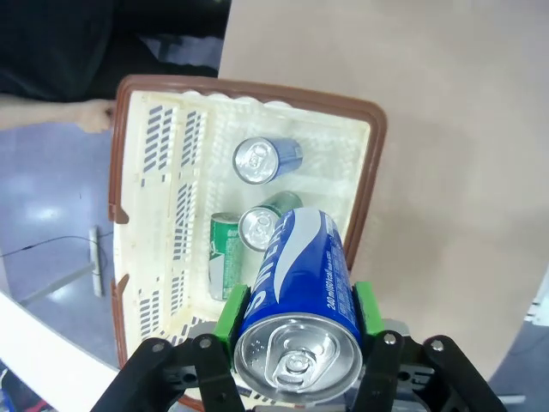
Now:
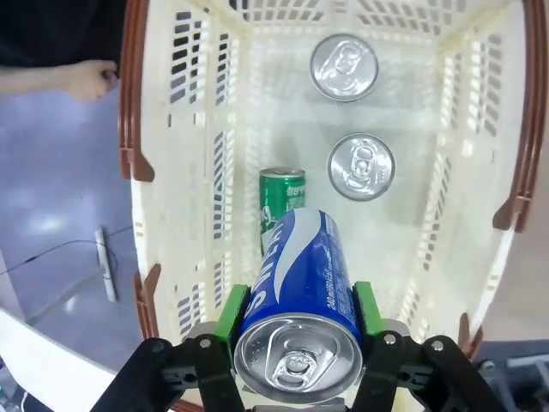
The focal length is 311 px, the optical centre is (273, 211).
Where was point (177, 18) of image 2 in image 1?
[150, 114]
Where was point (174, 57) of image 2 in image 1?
[147, 142]
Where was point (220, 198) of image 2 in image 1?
[180, 231]
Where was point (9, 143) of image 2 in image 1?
[19, 135]
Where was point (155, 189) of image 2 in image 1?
[129, 228]
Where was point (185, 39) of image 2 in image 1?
[157, 126]
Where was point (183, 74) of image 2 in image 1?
[154, 151]
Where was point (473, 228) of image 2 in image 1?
hidden
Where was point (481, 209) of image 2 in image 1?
hidden
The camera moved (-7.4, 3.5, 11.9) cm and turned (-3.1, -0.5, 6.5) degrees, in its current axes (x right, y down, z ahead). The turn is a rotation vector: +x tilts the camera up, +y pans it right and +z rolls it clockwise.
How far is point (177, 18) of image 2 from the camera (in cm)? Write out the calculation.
In image 1: (150, 114)
Lens distortion: too large to triangulate
Estimated depth ≈ 19.5 cm
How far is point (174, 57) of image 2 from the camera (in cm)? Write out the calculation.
In image 1: (147, 142)
Lens distortion: too large to triangulate
Estimated depth ≈ 20.6 cm
